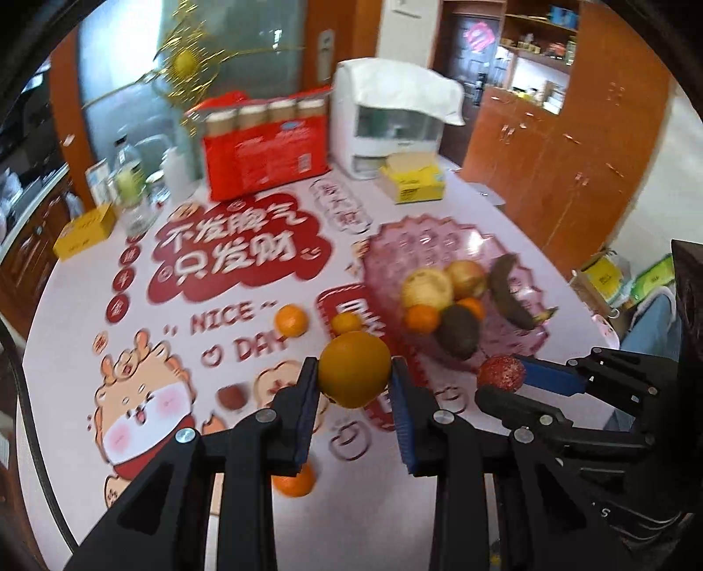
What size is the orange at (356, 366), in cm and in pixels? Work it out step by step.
Physical size ≈ 3.2 cm
Edges: (331, 399), (378, 338)
Size in pixels = √((378 - 331)² + (399 - 338)²) = 77 px
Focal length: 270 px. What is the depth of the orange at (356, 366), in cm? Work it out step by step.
Distance from the camera = focal length × physical size / size in pixels = 270 × 3.2 / 77 = 11.2 cm
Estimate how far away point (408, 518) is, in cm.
20.2
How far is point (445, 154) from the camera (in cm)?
274.1
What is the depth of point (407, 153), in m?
0.53
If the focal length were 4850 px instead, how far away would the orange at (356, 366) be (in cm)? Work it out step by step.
Distance from the camera = focal length × physical size / size in pixels = 4850 × 3.2 / 77 = 201.6 cm
